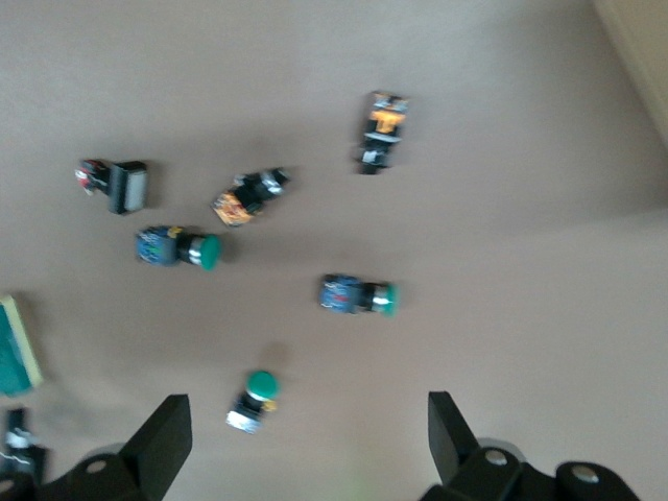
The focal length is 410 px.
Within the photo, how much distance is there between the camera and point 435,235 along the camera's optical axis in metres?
0.437

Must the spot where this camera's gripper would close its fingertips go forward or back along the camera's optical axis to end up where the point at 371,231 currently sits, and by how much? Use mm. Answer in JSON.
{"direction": "forward", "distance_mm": 272}

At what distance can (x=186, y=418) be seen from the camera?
14.5cm

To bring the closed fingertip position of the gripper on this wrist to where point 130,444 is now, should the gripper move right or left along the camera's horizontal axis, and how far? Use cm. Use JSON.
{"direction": "left", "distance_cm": 4.8}

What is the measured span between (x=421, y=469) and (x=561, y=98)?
0.497 metres

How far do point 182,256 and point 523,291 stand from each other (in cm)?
38.1

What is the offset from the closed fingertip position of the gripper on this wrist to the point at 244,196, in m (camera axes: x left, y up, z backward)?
(0.080, 0.114, -0.234)

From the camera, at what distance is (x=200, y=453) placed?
0.558 meters

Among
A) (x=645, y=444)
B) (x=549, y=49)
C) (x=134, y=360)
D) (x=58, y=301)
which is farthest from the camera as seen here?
(x=645, y=444)

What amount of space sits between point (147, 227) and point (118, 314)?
12.2 cm

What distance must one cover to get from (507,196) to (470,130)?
0.081 meters

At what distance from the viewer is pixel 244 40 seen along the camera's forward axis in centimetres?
36.8

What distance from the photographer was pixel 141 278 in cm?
45.9

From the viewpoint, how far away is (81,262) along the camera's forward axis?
0.452 metres

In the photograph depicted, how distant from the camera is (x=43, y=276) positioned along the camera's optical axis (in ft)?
1.504

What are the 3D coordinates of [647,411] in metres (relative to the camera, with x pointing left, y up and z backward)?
(-0.406, -0.208, -0.523)

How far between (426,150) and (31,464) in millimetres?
573

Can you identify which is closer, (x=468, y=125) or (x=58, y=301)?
(x=468, y=125)

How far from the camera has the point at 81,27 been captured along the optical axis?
366 millimetres

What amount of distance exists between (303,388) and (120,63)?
0.411 metres

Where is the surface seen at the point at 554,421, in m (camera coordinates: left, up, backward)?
(-0.289, -0.224, -0.530)

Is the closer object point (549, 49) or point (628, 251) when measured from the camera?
point (549, 49)

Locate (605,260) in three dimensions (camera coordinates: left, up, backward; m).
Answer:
(-0.300, -0.009, -0.446)

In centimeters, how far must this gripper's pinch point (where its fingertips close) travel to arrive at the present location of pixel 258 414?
37.6

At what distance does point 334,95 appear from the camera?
0.385 meters

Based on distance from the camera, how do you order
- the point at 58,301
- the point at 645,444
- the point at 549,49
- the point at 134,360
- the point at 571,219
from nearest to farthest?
1. the point at 549,49
2. the point at 571,219
3. the point at 58,301
4. the point at 134,360
5. the point at 645,444
